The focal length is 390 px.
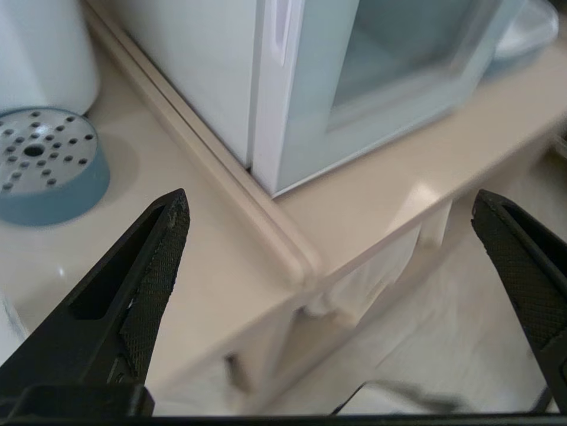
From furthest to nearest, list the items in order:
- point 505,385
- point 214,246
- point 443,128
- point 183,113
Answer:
point 505,385
point 443,128
point 183,113
point 214,246

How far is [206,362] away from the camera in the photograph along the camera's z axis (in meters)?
0.340

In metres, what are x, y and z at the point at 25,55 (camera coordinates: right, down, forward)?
(-0.242, -0.148, 0.371)

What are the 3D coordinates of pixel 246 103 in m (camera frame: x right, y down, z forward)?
(-0.035, -0.106, 0.373)

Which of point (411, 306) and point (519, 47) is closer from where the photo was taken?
point (519, 47)

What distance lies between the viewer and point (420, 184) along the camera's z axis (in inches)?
19.15

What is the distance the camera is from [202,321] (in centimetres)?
34.5

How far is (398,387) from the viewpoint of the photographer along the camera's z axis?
1190mm

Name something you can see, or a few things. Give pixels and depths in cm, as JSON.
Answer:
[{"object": "mini fridge", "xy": [199, 59], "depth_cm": 40.4}]

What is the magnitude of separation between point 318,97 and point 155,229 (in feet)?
0.862

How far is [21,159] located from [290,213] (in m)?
0.267

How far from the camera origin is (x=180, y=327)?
1.116ft

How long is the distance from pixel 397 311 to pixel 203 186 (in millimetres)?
1092

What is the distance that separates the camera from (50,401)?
66 millimetres

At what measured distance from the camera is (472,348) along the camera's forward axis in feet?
4.250

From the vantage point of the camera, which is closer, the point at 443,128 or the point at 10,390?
the point at 10,390

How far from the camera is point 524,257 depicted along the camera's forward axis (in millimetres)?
101

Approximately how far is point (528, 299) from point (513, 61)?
0.772 metres
